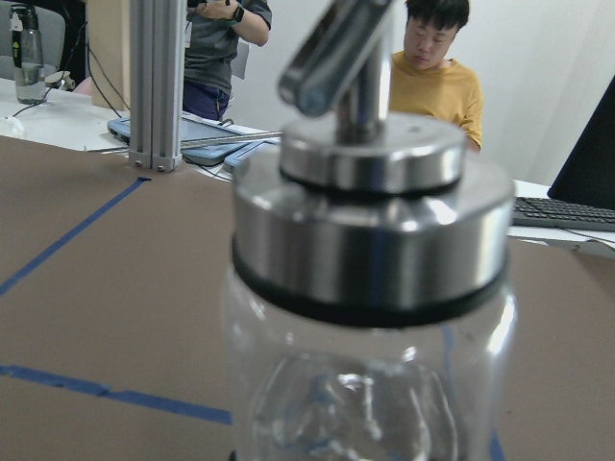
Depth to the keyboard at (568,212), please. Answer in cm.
104.8 cm
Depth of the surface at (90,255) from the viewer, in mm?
430 mm
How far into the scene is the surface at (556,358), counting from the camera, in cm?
41.2 cm
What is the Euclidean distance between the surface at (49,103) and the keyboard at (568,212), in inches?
53.4 in
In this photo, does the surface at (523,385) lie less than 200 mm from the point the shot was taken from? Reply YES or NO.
NO
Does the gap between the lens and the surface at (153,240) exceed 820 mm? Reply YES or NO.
NO
